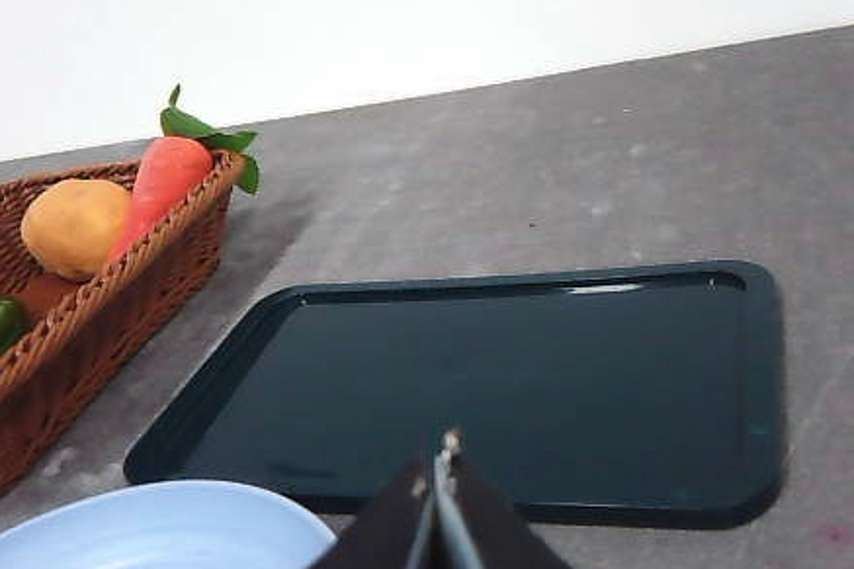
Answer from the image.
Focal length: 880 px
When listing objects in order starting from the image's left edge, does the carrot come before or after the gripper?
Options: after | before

before

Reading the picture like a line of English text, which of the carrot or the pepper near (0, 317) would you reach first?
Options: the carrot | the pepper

the pepper

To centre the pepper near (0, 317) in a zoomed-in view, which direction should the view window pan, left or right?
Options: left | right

left

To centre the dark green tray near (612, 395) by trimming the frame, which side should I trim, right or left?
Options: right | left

left

